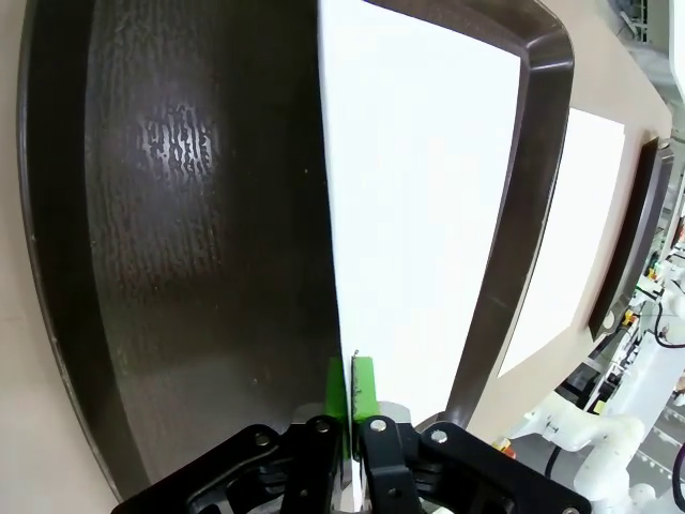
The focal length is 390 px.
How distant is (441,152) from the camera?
19.9 cm

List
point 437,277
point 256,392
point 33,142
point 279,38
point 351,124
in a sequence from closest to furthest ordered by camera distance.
point 33,142 < point 279,38 < point 351,124 < point 256,392 < point 437,277

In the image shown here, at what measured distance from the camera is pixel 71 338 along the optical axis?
114 mm

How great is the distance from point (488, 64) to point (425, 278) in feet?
0.440

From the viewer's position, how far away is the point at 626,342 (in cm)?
199.5

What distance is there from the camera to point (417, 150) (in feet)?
0.618

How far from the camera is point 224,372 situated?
0.557ft

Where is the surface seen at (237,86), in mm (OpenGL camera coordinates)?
(-37, 62, -124)

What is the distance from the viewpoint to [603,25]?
0.273 meters

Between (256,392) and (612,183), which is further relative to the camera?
(612,183)

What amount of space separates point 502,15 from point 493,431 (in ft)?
1.758

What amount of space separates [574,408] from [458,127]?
0.940 m

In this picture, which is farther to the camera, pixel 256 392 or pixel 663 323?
pixel 663 323

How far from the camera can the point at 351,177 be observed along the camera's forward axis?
6.71 inches

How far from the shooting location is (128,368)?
139mm

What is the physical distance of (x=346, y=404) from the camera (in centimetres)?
11.7

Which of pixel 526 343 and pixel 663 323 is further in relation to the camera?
pixel 663 323

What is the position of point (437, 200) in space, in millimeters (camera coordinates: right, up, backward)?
(54, 34, -210)

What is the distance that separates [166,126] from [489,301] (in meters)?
0.255

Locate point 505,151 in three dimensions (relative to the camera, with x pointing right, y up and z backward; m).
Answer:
(0.110, 0.073, -0.235)

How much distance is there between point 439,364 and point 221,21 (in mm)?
267

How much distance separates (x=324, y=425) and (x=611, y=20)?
344.7 centimetres

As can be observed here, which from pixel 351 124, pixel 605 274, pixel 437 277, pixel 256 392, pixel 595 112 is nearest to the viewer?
pixel 351 124
